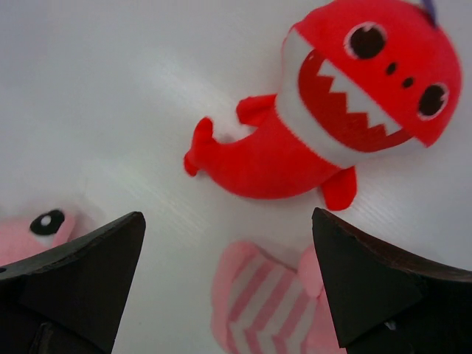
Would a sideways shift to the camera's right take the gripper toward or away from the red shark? toward
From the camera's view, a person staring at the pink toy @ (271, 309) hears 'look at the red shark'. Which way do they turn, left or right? right
